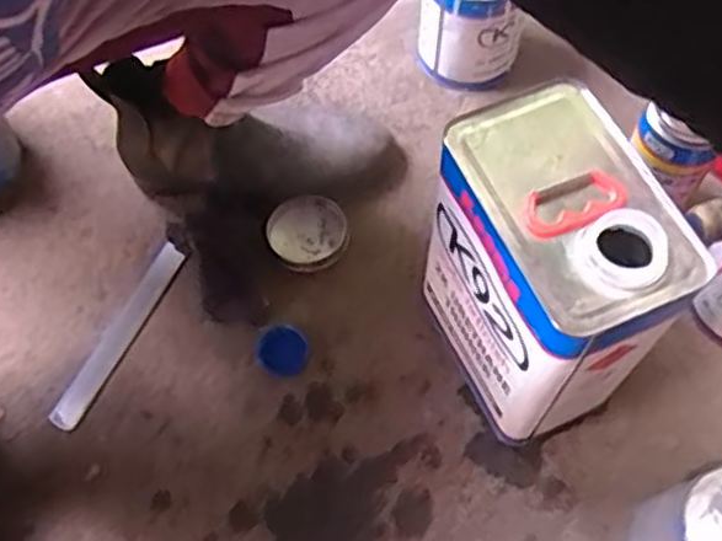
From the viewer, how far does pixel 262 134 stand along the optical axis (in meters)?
0.743

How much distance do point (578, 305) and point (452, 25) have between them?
0.406 meters

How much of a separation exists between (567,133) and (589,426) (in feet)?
0.934

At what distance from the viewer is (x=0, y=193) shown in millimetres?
789

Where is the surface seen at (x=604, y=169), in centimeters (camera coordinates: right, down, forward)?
(15.2, -6.3, 48.6)

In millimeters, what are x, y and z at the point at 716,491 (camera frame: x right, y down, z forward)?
(227, 141, 499)

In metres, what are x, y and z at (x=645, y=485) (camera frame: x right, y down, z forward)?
(0.233, 0.176, 0.641)

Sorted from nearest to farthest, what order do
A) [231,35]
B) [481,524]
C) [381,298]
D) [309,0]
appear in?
1. [309,0]
2. [231,35]
3. [481,524]
4. [381,298]

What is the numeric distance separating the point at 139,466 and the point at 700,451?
47.3 cm

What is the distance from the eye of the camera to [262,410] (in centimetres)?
67.6

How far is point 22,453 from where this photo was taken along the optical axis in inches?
26.13

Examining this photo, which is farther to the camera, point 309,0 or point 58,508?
point 58,508

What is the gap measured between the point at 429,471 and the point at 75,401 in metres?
0.317

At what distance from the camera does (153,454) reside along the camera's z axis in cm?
66.3

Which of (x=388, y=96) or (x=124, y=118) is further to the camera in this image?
(x=388, y=96)

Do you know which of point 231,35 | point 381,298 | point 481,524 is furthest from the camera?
point 381,298

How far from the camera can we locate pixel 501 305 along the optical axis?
1.679ft

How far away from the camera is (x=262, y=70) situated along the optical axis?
0.555 meters

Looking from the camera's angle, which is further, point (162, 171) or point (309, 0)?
point (162, 171)

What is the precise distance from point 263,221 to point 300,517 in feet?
0.902

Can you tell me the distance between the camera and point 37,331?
713 millimetres

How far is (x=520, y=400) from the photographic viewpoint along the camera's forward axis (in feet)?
1.857

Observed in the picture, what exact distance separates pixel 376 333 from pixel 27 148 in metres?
0.432
